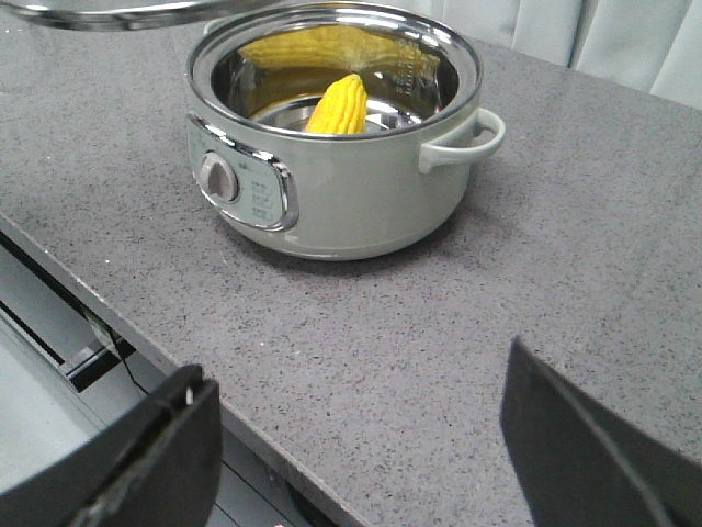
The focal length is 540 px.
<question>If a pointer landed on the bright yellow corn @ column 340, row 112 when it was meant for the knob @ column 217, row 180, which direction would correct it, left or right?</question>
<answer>left</answer>
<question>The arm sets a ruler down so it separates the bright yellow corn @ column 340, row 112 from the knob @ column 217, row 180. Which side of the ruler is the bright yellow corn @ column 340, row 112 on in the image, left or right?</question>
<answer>right</answer>
